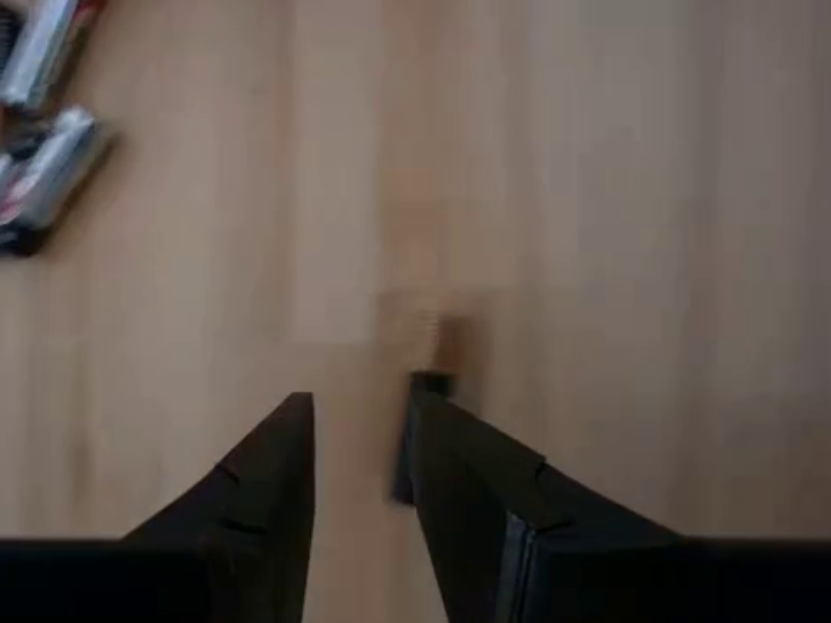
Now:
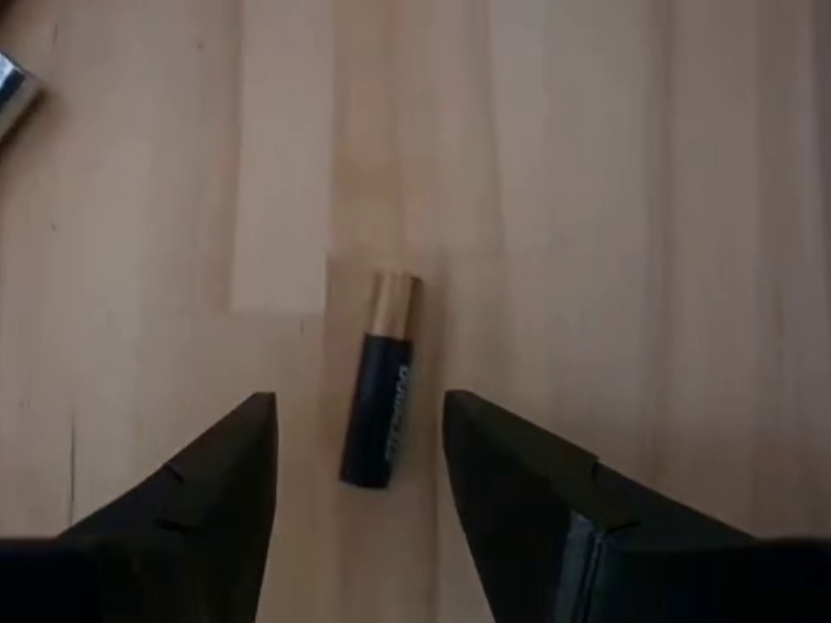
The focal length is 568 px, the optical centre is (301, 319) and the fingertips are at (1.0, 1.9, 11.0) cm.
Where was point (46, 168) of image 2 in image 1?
[122, 206]
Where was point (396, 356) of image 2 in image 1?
[435, 389]
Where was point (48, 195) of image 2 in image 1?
[125, 231]
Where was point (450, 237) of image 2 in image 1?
[486, 271]
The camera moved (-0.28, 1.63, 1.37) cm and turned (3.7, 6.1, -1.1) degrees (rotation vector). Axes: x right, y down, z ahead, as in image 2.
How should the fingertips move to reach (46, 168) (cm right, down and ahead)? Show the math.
Same point in image 1: (122, 206)
Lens distortion: small
With the camera's turn undone = (122, 206) rotated by (-3.7, -6.1, 1.1) degrees = (57, 236)
Parallax in y = 236 - 168 = 68 px
Pixels from centre = 236 - 319 = -83 px
Depth = (focal length * move down - pixels from centre * move ahead) / parallax = (568 * 1.63 - (-83) * 1.37) / 68 = (925.84 - (-113.71)) / 68 = 1039.55 / 68 = 15.3 cm
Right of the camera = (x - centre x) * depth / focal length = (46 - 301) * 15.3 / 568 = -6.9 cm
Down from the camera = (y - centre y) * depth / focal length = (168 - 319) * 15.3 / 568 = -4.1 cm
Offset = (right, down, depth) - fingertips = (-6.9, -4.1, 15.3) - (1.0, 1.9, 11.0) = (-7.9, -6.0, 4.3) cm
Between the fingers? no
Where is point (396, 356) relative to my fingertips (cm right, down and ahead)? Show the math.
Same point in image 1: (435, 389)
Lens distortion: small
With the camera's turn undone = (435, 389) rotated by (-3.7, -6.1, 1.1) degrees = (372, 427)
Parallax in y = 427 - 356 = 71 px
Pixels from centre = 427 - 319 = 108 px
Depth = (focal length * move down - pixels from centre * move ahead) / parallax = (568 * 1.63 - 108 * 1.37) / 71 = (925.84 - 147.96) / 71 = 777.88 / 71 = 11.0 cm
Right of the camera = (x - centre x) * depth / focal length = (396 - 301) * 11.0 / 568 = 1.8 cm
Down from the camera = (y - centre y) * depth / focal length = (356 - 319) * 11.0 / 568 = 0.7 cm
Offset = (right, down, depth) - fingertips = (1.8, 0.7, 11.0) - (1.0, 1.9, 11.0) = (0.8, -1.2, 0.0) cm
Between the fingers? maybe
